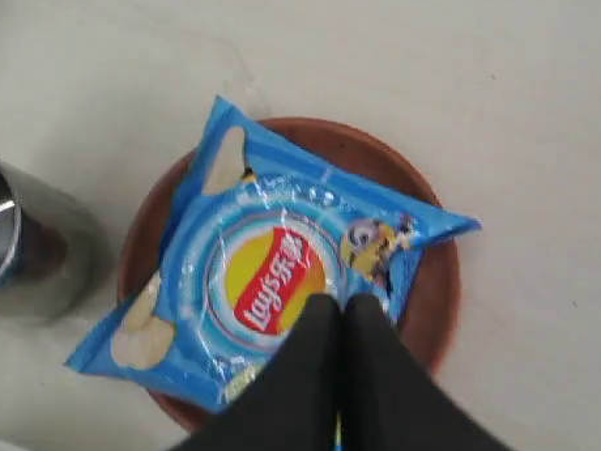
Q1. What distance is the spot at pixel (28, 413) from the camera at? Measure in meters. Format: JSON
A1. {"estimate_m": 0.296}

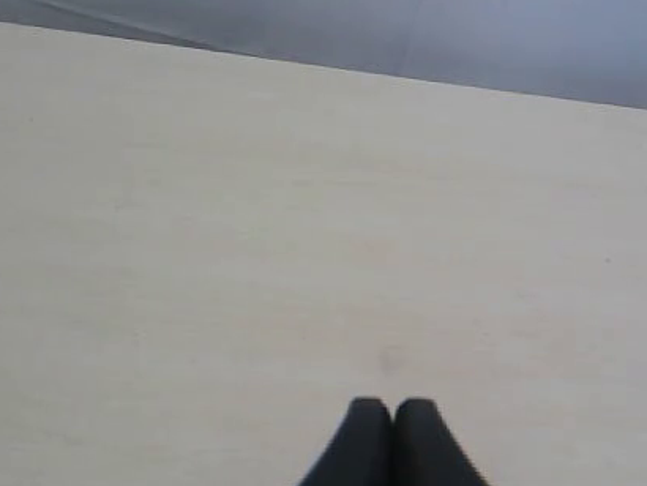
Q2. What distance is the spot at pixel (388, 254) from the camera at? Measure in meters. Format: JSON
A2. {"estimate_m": 0.460}

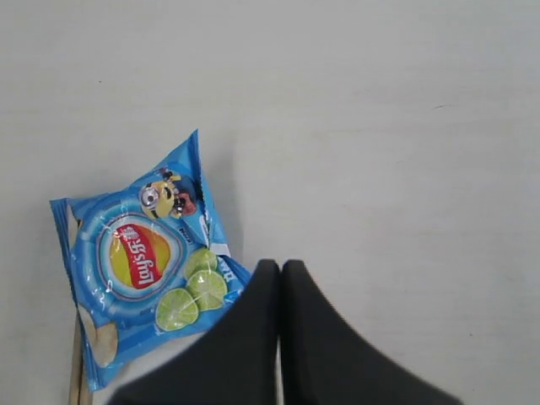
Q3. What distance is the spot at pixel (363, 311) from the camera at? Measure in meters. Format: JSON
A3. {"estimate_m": 0.281}

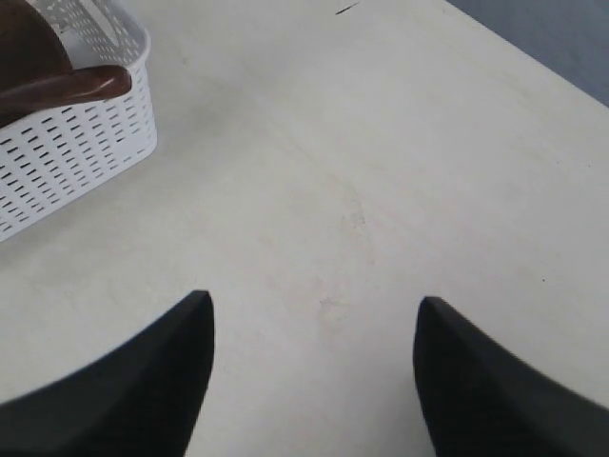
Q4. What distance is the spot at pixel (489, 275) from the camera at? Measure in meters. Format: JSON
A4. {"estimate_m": 0.300}

